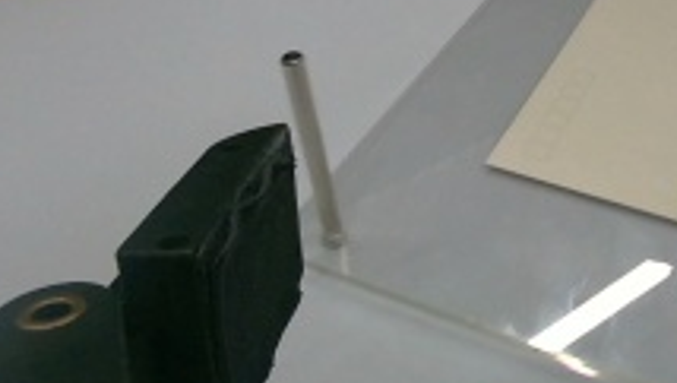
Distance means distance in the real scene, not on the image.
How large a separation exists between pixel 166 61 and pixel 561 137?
177 millimetres

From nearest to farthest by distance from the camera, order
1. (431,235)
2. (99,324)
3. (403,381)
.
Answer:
(99,324)
(403,381)
(431,235)

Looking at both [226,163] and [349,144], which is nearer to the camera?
[226,163]

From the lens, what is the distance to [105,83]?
1.020 feet

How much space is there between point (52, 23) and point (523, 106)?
233 millimetres

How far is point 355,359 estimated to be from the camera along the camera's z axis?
0.19 metres

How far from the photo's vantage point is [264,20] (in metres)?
0.34

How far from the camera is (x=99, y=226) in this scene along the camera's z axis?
24.5 centimetres

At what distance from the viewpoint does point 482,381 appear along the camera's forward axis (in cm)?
17.9

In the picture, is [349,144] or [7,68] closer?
[349,144]

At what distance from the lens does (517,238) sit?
21.5 cm

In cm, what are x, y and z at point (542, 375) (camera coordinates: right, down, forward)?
(5.5, 4.9, 17.7)

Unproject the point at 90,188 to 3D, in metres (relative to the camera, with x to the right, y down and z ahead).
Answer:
(-0.086, -0.001, 0.260)

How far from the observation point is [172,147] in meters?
0.27

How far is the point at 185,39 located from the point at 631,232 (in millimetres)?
221

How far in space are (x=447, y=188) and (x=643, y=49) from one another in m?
0.12

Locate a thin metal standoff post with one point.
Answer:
(308,147)

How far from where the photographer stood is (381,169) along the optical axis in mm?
249
